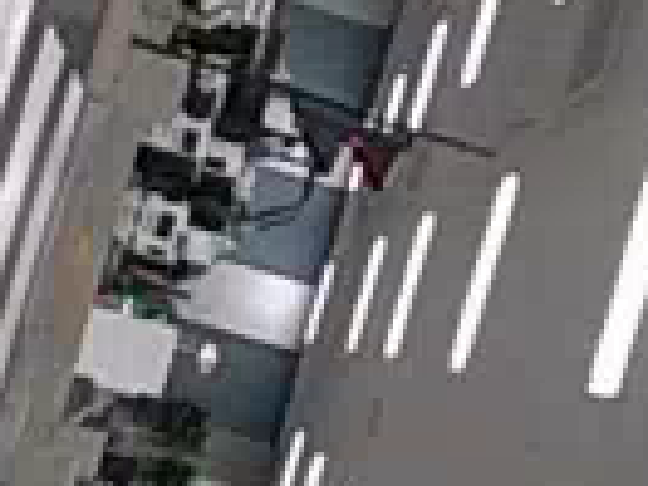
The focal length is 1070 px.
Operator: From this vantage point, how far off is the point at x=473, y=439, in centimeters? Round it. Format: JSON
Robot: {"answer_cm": 598}
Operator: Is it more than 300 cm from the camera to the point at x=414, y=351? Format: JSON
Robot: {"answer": true}
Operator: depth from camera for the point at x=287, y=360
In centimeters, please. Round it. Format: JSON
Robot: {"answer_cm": 1526}
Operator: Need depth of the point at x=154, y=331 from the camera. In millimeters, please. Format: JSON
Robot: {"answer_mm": 8874}
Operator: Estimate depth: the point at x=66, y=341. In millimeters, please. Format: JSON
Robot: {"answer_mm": 7224}
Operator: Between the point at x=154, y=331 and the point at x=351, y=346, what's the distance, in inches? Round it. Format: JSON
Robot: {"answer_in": 120}
